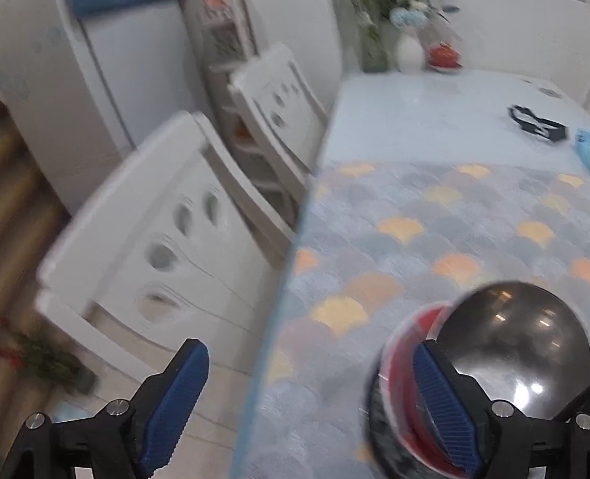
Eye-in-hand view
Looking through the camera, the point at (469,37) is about 0.80 meters away.
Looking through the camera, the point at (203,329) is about 0.40 meters away.
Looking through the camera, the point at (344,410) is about 0.24 meters away.
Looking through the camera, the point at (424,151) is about 0.52 meters away.
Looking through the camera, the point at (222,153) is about 0.48 meters away.
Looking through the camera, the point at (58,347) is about 1.00 meters away.
